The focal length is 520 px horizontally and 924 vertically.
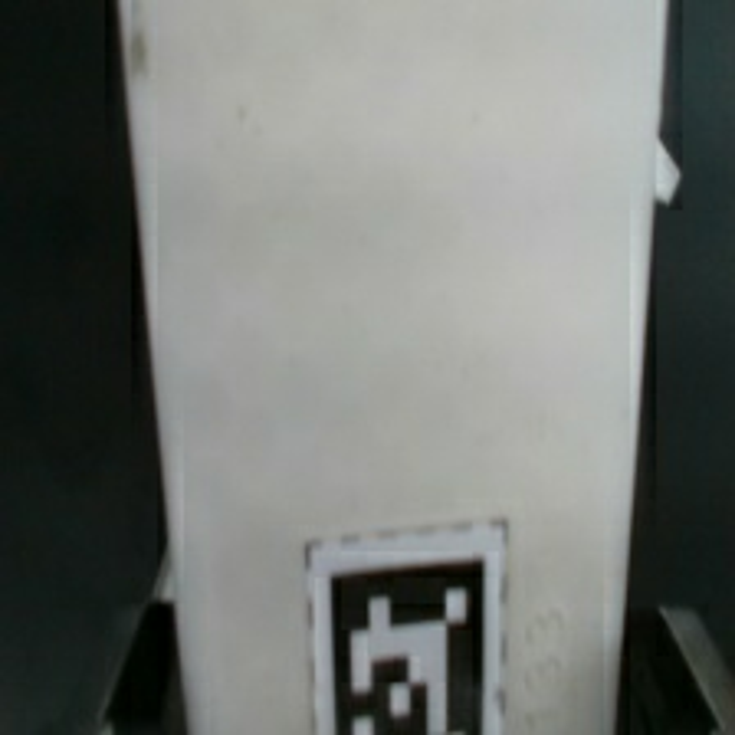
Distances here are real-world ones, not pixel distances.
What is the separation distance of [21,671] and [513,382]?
9.84 inches

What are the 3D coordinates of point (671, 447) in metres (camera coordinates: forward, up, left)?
(0.243, -0.023, -0.139)

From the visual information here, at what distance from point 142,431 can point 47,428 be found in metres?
0.038

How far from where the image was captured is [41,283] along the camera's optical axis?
0.209 metres

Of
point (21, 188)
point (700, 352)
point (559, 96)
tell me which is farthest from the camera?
point (700, 352)

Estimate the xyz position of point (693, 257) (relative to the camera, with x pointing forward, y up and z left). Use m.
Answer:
(0.230, 0.026, -0.142)

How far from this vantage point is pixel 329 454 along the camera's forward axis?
0.215ft

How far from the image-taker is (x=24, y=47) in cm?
19.9

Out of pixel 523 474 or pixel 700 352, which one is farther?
pixel 700 352

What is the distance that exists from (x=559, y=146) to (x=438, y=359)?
0.79 inches

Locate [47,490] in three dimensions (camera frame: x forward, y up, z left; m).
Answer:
(0.218, -0.030, 0.136)

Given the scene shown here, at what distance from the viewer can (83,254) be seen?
0.208 metres

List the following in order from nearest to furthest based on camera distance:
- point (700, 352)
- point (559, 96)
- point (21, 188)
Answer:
point (559, 96)
point (21, 188)
point (700, 352)

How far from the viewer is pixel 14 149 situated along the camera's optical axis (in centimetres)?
20.4

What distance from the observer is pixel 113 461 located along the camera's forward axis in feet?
0.717

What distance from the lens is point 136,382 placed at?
21.4 cm

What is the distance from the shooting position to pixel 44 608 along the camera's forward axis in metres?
0.225

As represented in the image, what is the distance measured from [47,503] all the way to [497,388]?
0.718 ft

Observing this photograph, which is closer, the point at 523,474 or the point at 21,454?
the point at 523,474

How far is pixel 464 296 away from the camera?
0.209 feet

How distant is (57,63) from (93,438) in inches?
3.32

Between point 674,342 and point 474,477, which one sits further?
point 674,342
